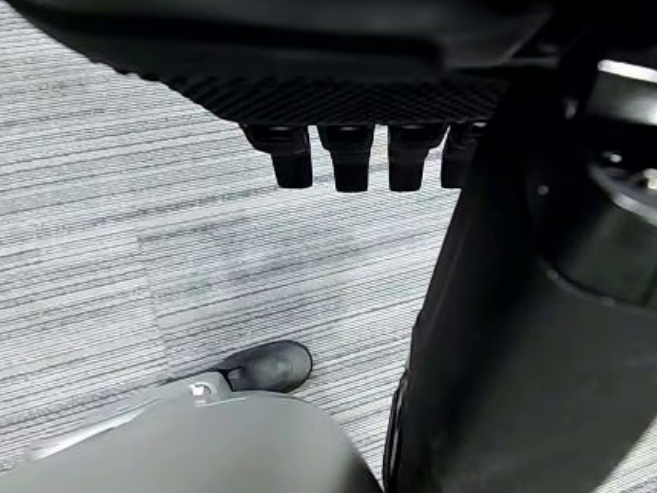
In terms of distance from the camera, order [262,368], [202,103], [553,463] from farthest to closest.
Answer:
[262,368] > [202,103] > [553,463]

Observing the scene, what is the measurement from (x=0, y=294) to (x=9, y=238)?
67mm

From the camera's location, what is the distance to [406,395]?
0.282ft

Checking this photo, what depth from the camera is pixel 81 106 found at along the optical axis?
618 millimetres

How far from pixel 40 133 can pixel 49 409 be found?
332mm

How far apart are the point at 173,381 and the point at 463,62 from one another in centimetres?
59.1

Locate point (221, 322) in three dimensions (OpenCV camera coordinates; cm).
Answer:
(-13.3, 9.5, 59.9)

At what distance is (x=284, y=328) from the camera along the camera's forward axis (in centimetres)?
60.6

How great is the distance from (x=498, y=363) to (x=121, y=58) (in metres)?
0.067

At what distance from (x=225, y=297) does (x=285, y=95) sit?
0.540 meters

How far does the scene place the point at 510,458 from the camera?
0.067 m

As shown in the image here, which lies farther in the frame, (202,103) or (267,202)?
(267,202)

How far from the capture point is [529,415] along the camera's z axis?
6.1 centimetres

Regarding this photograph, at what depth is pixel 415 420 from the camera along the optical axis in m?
0.081

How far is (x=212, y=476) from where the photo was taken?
12.5 centimetres

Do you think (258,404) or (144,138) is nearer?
(258,404)

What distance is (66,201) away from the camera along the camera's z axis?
1.979ft

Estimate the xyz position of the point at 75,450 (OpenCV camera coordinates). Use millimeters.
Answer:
(-78, 64, 155)

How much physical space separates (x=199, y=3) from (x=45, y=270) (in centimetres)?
63.0

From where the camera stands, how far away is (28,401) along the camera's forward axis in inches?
22.72

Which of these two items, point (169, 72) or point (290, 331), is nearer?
point (169, 72)

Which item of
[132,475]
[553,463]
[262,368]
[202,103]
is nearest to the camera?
[553,463]

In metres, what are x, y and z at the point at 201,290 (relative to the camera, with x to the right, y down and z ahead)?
(-0.158, 0.055, 0.602)
